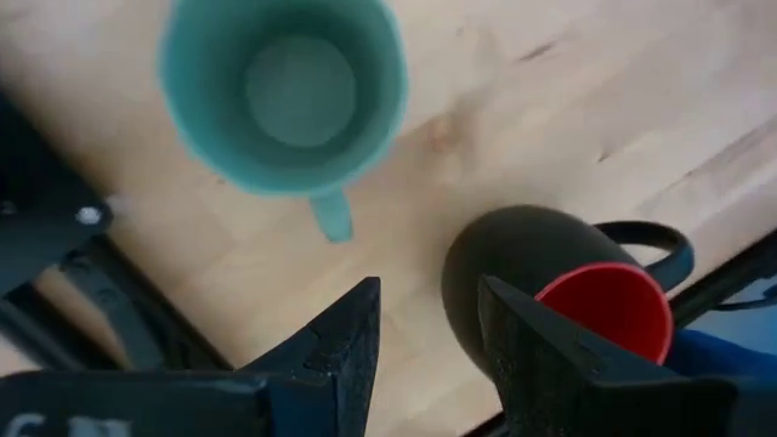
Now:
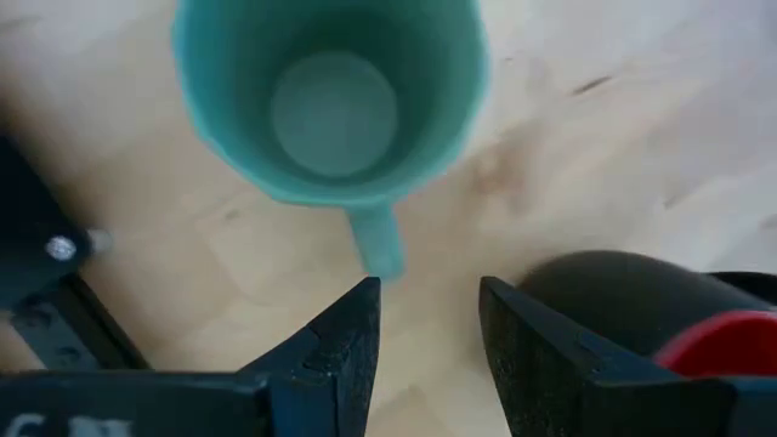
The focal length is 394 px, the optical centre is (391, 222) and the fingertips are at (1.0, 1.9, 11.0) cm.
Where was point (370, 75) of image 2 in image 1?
[332, 53]
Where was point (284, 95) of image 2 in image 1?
[257, 76]
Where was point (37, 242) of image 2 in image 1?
[67, 212]
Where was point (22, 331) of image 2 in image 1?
[69, 278]
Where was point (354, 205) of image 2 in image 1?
[312, 194]
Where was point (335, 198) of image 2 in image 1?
[296, 190]
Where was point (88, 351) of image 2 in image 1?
[121, 291]
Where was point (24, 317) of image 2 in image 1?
[69, 267]
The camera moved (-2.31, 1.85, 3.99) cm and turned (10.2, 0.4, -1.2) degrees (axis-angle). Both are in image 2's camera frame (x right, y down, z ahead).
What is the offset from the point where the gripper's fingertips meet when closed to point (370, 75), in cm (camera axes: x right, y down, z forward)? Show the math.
Same point in image 1: (332, 53)
Lens distortion: small
With the camera's turn undone = (332, 53) rotated by (-10.2, -0.4, 1.2) degrees = (335, 130)
Disparity in y = 130 - 75 = 55 px
Pixels from centre = 130 - 222 = -92 px
Depth = (focal length * move down - pixels from centre * move ahead) / disparity = (394 * 1.85 - (-92) * 3.99) / 55 = (728.9 - (-367.08)) / 55 = 1095.98 / 55 = 19.9 cm
Right of the camera = (x - centre x) * depth / focal length = (370 - 391) * 19.9 / 394 = -1.1 cm
Down from the camera = (y - centre y) * depth / focal length = (75 - 222) * 19.9 / 394 = -7.4 cm
Offset = (right, down, depth) - fingertips = (-1.1, -7.4, 19.9) - (1.0, 1.9, 11.0) = (-2.1, -9.3, 8.9) cm
Between the fingers? no
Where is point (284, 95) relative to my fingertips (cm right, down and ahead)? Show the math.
Same point in image 1: (257, 76)
Lens distortion: small
With the camera's turn undone = (257, 76) rotated by (-10.2, -0.4, 1.2) degrees = (263, 149)
Disparity in y = 149 - 95 = 54 px
Pixels from centre = 149 - 222 = -73 px
Depth = (focal length * move down - pixels from centre * move ahead) / disparity = (394 * 1.85 - (-73) * 3.99) / 54 = (728.9 - (-291.27)) / 54 = 1020.17 / 54 = 18.9 cm
Right of the camera = (x - centre x) * depth / focal length = (284 - 391) * 18.9 / 394 = -5.1 cm
Down from the camera = (y - centre y) * depth / focal length = (95 - 222) * 18.9 / 394 = -6.1 cm
Offset = (right, down, depth) - fingertips = (-5.1, -6.1, 18.9) - (1.0, 1.9, 11.0) = (-6.1, -8.0, 7.9) cm
Between the fingers? no
